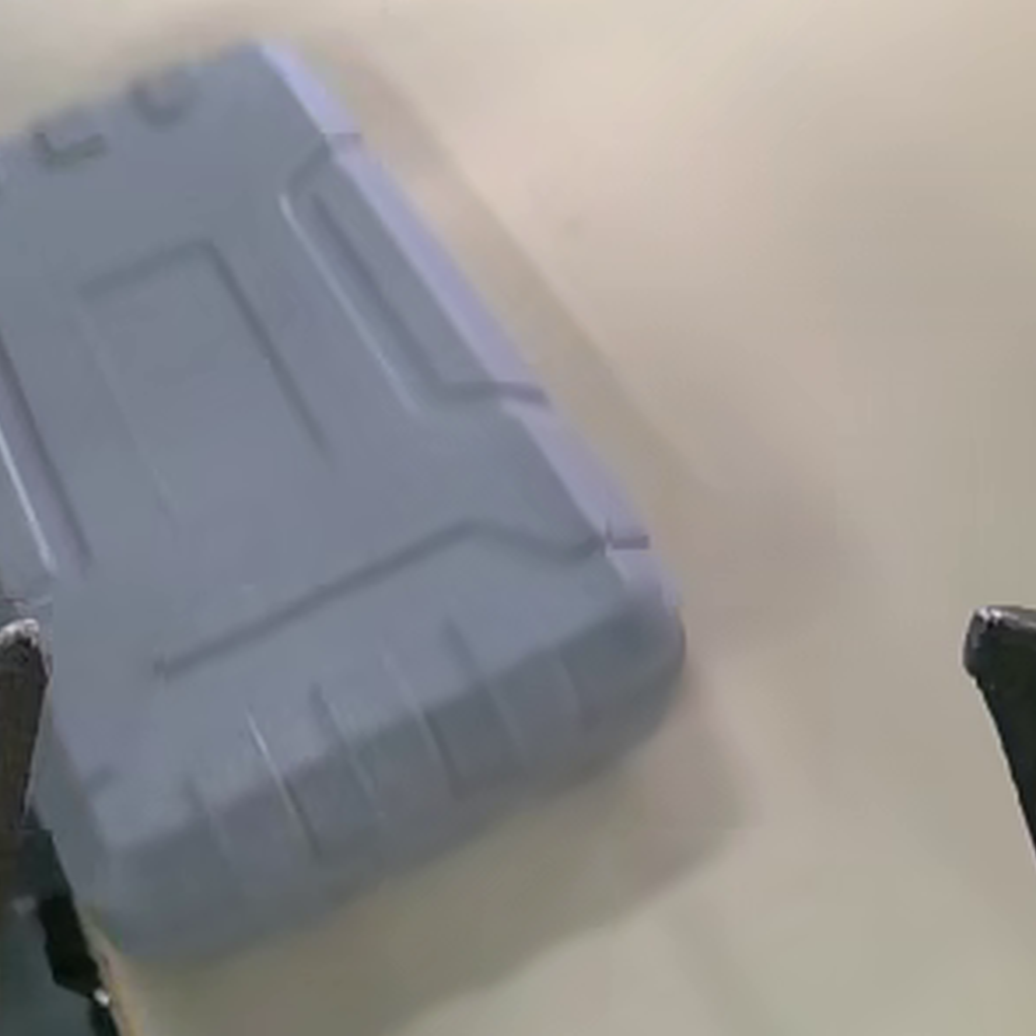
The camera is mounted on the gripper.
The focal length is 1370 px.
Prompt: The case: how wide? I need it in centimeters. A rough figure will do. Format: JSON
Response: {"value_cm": 11}

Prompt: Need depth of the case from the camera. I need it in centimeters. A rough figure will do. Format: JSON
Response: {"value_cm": 26}

